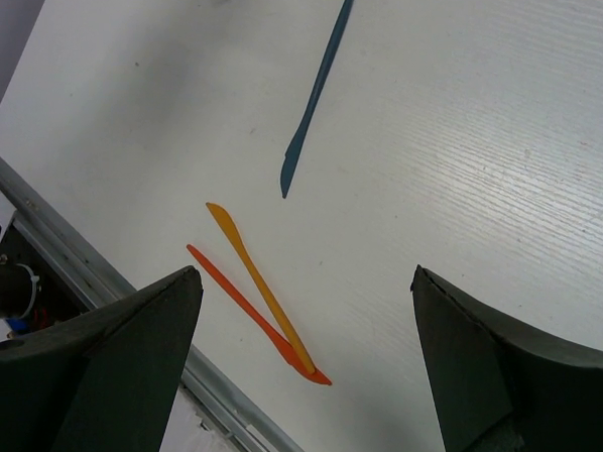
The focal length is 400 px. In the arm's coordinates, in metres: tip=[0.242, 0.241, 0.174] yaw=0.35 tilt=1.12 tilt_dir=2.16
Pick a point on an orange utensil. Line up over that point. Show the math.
Orange utensil: at (285, 348)
Going straight down, the gripper lands at: (407, 291)
Offset right in the image: about -0.104 m
Offset up in the image: about -0.047 m
Image right, in the arm's axes = (cos(yaw), sin(yaw)) = (cos(0.35), sin(0.35)) = (0.939, 0.343)
Image up, in the arm's axes = (-sin(yaw), cos(yaw)) = (-0.343, 0.939)
Move = offset right * image right + offset up * image up = -0.104 * (0.939, 0.343) + (-0.047) * (-0.343, 0.939) = (-0.082, -0.080) m
Target = tip + move = (0.242, 0.241) + (-0.082, -0.080) = (0.160, 0.161) m
Distance to move = sqrt((-0.082)^2 + (-0.080)^2) = 0.115 m
Lined up before the move (within 0.02 m)? 0.115 >= 0.02, so no
